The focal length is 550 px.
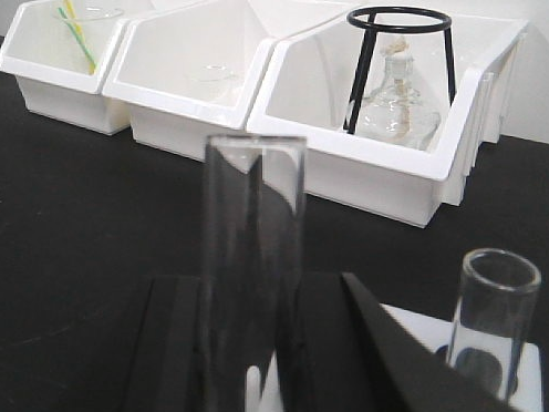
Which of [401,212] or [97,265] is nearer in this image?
[97,265]

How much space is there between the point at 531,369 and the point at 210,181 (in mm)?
221

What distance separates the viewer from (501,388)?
209 millimetres

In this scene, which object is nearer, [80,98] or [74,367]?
[74,367]

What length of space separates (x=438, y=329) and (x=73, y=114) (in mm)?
464

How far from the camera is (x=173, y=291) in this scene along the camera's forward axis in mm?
111

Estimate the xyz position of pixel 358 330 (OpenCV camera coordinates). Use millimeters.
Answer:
(15, 22, 102)

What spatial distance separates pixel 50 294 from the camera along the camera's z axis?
33.4 cm

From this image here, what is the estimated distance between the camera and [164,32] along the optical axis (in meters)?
0.522

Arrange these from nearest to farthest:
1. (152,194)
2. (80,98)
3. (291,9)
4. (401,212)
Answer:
1. (401,212)
2. (152,194)
3. (80,98)
4. (291,9)

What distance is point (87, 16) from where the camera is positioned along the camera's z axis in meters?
0.617

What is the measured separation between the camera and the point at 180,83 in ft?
1.835

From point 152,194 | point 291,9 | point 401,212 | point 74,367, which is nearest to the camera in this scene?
point 74,367

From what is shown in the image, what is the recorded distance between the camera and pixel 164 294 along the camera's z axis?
0.110 metres

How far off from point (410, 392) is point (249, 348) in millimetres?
32

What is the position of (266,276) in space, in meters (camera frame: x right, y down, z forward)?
(-0.002, 0.012, 0.098)

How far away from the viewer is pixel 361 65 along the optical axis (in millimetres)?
428

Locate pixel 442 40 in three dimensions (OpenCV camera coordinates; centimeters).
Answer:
(13.4, -13.3, 44.1)

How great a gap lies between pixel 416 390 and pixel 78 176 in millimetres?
433

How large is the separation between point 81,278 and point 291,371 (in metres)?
0.283

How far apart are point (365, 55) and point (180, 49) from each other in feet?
0.694

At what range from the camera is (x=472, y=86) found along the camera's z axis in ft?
1.191

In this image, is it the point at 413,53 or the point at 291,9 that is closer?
the point at 413,53
